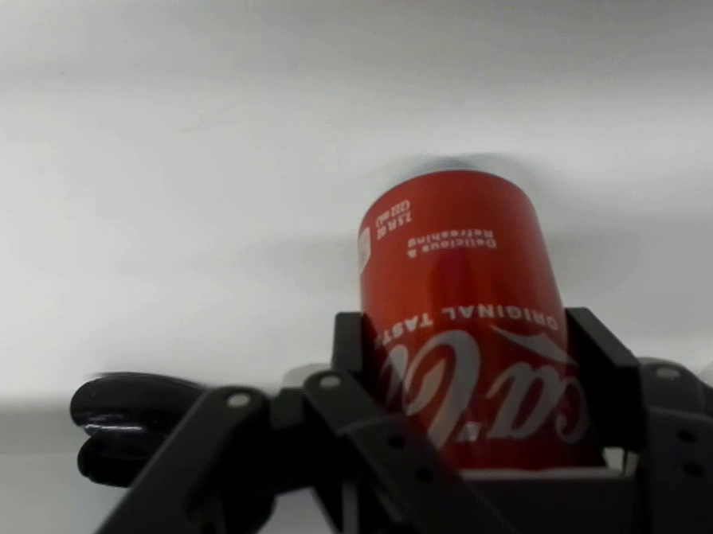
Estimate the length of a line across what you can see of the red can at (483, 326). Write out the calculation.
Actual size ≈ 5.0 cm
Opposite edges: (369, 356), (561, 306)
Size in the image = sqrt((561 - 369)^2 + (356 - 306)^2) = 198 px
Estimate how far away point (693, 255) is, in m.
0.227
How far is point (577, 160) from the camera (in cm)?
18.7
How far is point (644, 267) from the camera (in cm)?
23.3
